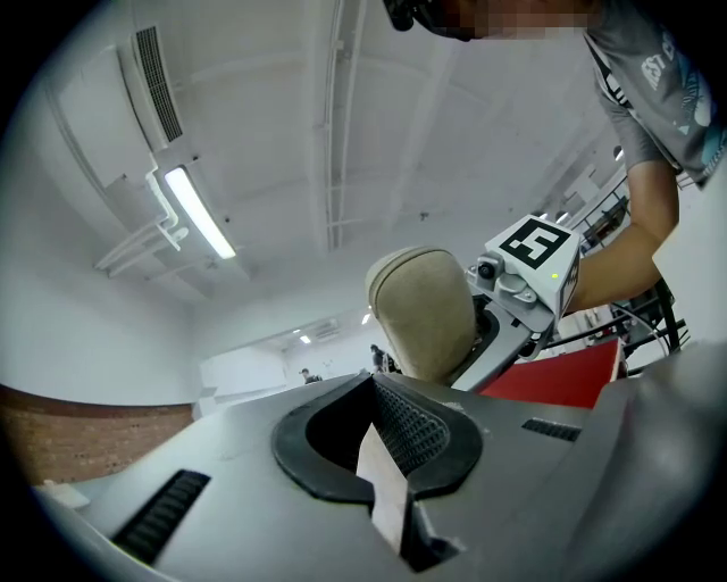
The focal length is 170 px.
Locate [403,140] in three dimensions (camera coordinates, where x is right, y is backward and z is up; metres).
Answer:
(0.526, -2.124, 2.237)

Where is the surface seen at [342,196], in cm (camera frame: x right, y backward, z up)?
(-40.1, -239.7, 137.2)

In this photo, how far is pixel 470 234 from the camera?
421.7cm

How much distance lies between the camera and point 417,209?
11.741 ft

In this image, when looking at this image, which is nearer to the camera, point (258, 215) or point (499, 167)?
point (258, 215)

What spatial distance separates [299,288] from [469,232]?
4.50 metres

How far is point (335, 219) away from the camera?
111.58 inches

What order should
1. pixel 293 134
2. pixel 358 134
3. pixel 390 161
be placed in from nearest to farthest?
pixel 293 134
pixel 358 134
pixel 390 161

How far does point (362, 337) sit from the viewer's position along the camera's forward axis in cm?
677.3

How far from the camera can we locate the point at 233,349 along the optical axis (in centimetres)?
237.0

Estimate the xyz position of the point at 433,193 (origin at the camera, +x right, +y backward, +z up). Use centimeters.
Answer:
(137.2, -329.8, 200.0)

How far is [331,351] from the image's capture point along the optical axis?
6.34 metres

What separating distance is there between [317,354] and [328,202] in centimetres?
558.6

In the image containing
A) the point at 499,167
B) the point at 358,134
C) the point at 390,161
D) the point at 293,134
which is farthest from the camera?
the point at 499,167

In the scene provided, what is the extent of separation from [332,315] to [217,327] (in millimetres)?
2111

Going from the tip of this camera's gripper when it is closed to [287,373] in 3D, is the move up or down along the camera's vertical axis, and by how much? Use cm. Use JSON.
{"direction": "down", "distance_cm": 318.2}

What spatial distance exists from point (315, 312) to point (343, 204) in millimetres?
1875

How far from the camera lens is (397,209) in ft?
10.74

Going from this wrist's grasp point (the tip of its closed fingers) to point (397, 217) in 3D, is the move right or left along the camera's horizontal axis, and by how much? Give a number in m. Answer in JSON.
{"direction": "right", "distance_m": 0.593}

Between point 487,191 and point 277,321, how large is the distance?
217.77 inches

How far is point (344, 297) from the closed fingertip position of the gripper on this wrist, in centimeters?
304.0

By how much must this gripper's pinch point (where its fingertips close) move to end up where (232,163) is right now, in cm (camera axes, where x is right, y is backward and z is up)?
(-153.4, -125.2, 143.9)

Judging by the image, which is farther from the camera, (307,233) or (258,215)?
(307,233)

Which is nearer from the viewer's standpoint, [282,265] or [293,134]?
[293,134]

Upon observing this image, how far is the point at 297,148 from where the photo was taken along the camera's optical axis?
63.23 inches

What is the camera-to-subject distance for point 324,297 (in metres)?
3.03

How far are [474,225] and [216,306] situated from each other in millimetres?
6496
